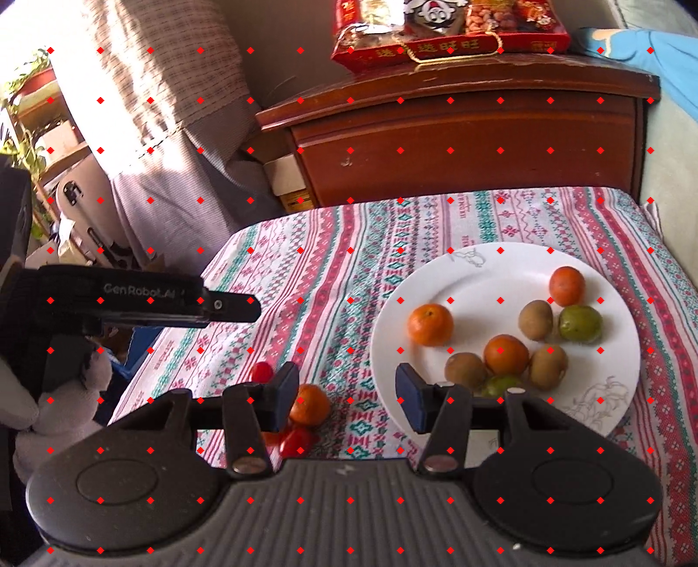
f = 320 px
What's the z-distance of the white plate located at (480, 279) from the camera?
Approximately 26.1 cm.

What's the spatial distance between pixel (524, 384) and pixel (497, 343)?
Approximately 3.4 cm.

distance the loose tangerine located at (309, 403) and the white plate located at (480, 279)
Approximately 17.2 cm.

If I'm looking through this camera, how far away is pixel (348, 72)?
Approximately 64.7 cm.

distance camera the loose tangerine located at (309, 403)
Approximately 20.6 cm.

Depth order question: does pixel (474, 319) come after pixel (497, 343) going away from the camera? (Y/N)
Y.

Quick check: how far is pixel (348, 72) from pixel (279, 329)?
Approximately 66.2 cm.

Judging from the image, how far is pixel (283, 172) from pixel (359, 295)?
Approximately 37.0 cm.

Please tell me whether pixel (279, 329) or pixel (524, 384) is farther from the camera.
Pixel (279, 329).

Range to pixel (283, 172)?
Approximately 56.4 cm.

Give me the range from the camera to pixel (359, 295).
Approximately 29.9 cm.

